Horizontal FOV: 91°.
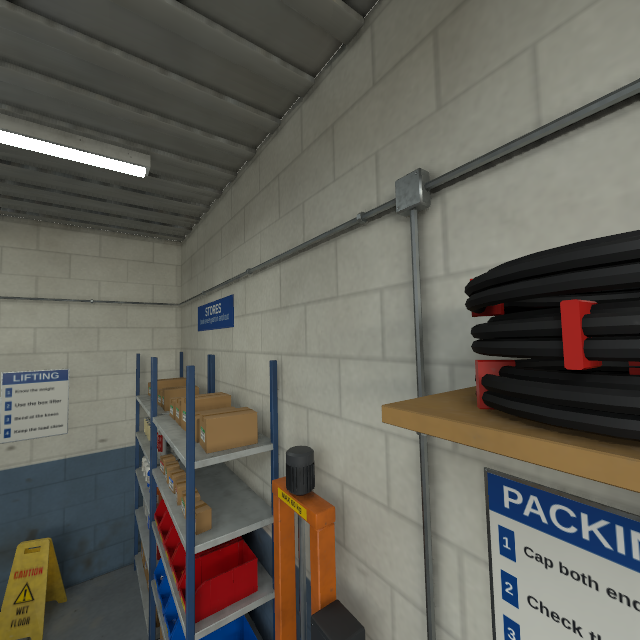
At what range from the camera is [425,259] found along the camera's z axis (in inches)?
34.01

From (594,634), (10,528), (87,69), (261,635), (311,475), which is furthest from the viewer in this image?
(10,528)

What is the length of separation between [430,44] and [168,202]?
2133mm

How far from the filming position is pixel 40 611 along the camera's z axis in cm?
227.9

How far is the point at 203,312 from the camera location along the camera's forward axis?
104.44 inches

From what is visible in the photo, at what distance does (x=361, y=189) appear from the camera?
3.542ft

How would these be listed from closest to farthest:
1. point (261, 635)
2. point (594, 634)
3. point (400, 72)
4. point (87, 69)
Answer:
1. point (594, 634)
2. point (400, 72)
3. point (87, 69)
4. point (261, 635)

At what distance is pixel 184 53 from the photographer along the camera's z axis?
1.20 m

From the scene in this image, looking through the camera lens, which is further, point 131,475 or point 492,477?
point 131,475

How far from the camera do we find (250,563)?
147.0cm

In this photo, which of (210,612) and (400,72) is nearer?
(400,72)

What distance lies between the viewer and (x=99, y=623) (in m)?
2.36

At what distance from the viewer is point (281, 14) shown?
1063 millimetres

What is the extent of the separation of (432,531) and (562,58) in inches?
43.65

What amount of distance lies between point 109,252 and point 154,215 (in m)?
0.80

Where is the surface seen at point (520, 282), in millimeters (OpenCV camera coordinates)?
(210, -39, 329)

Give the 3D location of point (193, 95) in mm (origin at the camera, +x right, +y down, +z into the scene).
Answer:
(-550, -977, 1366)

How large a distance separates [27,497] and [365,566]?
10.161 feet

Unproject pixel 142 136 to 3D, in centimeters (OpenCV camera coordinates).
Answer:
(-94.7, -97.9, 167.5)

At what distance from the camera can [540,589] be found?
0.62 m

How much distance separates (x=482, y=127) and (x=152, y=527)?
2673 millimetres

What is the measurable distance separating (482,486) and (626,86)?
0.81m

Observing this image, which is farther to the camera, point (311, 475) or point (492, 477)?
point (311, 475)
